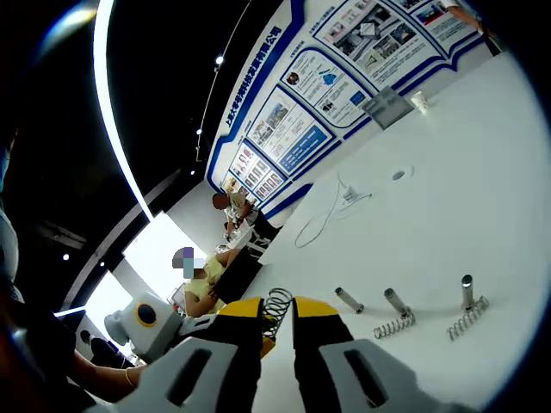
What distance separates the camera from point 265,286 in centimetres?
56.8

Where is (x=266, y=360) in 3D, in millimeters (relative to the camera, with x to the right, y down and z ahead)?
(-23, 282, 259)

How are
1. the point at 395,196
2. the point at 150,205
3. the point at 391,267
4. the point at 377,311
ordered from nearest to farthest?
the point at 377,311 → the point at 391,267 → the point at 395,196 → the point at 150,205

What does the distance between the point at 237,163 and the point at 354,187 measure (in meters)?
3.422

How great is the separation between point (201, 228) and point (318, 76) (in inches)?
170.47

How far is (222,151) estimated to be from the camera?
3.622m

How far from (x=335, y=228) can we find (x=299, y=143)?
2.334m

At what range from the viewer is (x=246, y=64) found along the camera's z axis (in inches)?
75.48

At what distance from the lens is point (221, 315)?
0.074 metres

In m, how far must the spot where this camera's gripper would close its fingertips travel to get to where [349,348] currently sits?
0.072

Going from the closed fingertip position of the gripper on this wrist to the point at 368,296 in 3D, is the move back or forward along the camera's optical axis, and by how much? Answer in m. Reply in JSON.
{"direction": "forward", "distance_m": 0.102}

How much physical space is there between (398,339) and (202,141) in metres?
4.441

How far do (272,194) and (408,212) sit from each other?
358.6 centimetres

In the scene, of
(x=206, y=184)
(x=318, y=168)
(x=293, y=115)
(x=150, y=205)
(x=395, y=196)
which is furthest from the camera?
(x=206, y=184)

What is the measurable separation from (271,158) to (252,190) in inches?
46.98

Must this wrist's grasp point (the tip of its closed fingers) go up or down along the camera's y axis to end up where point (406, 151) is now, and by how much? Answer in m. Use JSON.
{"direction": "up", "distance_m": 0.257}

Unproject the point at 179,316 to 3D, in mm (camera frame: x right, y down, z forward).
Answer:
(-121, 126, 170)

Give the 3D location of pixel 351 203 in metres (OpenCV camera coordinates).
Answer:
(0.222, -0.029, 0.521)

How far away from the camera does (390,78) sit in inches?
48.53

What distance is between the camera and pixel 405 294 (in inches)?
6.81

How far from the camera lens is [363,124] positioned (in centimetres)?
183.0

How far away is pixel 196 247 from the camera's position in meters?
4.291

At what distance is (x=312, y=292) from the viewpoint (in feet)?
1.146

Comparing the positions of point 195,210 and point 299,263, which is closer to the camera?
point 299,263

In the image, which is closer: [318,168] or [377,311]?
[377,311]

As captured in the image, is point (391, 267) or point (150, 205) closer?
point (391, 267)

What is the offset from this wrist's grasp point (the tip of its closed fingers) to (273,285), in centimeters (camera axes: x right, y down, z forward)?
(-2.0, 16.0, 39.9)
